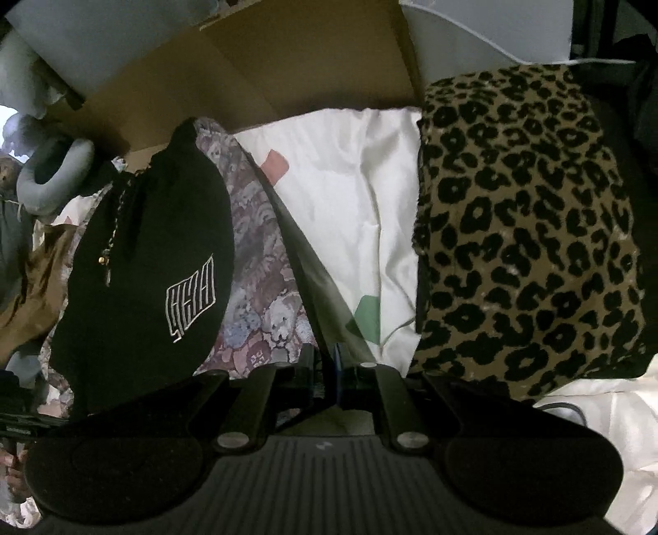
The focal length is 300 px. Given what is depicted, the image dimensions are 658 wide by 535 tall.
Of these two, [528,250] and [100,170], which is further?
[100,170]

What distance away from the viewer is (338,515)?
1.45 inches

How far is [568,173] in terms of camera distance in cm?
17.2

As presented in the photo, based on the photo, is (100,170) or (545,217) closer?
(545,217)

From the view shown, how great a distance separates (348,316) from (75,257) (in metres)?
0.58

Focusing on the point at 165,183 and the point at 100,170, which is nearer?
the point at 165,183

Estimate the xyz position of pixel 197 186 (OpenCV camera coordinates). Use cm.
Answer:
(-18.2, -12.9, 39.4)

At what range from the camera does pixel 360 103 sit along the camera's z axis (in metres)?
0.36

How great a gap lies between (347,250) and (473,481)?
0.26m

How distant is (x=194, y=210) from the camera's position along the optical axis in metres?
0.38

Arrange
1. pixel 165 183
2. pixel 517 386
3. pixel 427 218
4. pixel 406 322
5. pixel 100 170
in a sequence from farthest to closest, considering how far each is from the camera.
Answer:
pixel 100 170
pixel 165 183
pixel 406 322
pixel 427 218
pixel 517 386

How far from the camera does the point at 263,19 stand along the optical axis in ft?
0.81

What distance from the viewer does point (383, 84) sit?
0.32m

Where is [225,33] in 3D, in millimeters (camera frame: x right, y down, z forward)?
(-124, -304, 275)

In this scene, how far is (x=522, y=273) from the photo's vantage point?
17.1cm

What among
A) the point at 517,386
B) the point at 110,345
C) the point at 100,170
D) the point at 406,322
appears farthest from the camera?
the point at 100,170

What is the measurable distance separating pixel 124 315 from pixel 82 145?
549mm

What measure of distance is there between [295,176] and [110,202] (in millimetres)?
395

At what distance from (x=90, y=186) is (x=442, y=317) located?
0.81 m

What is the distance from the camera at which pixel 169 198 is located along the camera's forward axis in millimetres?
410

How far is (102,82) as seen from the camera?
41.9 centimetres

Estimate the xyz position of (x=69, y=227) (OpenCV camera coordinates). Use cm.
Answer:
(-57.9, -11.3, 50.4)

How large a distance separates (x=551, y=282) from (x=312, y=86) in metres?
0.36
